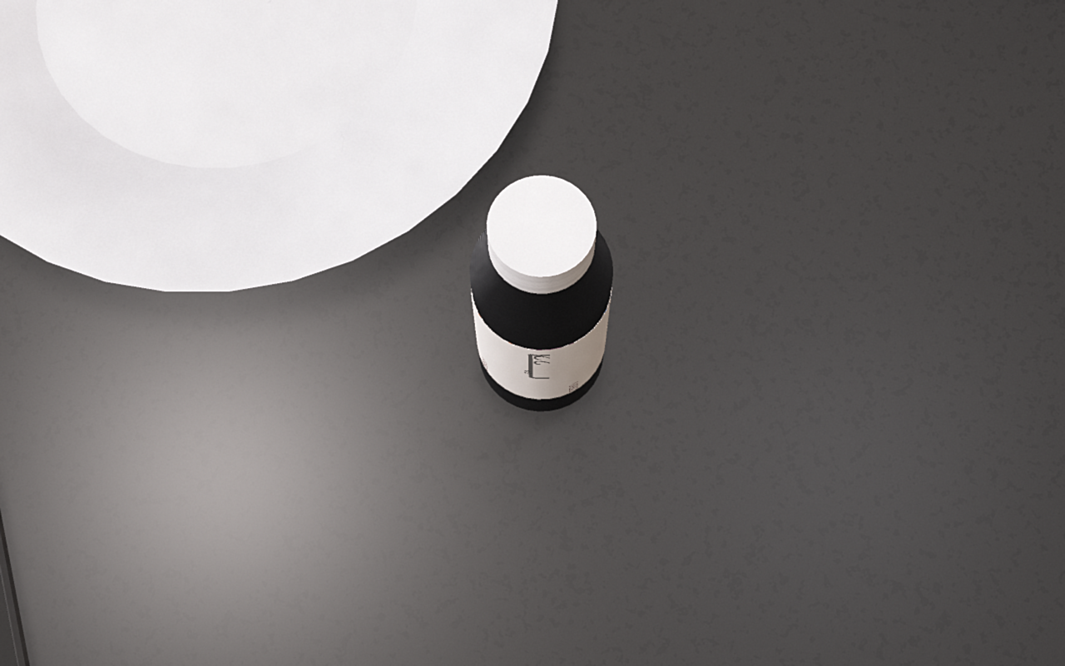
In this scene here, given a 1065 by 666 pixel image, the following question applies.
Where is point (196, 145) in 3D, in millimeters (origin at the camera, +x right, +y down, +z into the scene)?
(-118, -66, 560)

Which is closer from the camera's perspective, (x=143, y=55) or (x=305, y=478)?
(x=305, y=478)

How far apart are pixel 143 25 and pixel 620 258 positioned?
0.634 feet

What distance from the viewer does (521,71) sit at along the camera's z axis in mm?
555

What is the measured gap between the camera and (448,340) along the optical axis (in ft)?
1.772

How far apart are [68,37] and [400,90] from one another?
0.404 ft

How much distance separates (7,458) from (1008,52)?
0.378m

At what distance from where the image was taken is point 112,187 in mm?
549

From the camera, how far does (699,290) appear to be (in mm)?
545

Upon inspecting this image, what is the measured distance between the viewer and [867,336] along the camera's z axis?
0.540 meters

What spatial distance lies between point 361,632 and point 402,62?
20.2 centimetres

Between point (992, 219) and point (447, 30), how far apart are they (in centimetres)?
20.3

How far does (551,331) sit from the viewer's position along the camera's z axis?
45.8 cm

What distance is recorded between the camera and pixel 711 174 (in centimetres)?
56.0

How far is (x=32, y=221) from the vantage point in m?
0.538

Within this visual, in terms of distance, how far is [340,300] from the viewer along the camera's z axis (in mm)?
545

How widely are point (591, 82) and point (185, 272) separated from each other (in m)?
0.159

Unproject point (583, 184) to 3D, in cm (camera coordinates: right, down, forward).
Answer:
(1.8, -5.2, 55.9)

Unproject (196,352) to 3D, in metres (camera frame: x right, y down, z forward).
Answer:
(-0.114, 0.007, 0.539)

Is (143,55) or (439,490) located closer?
(439,490)
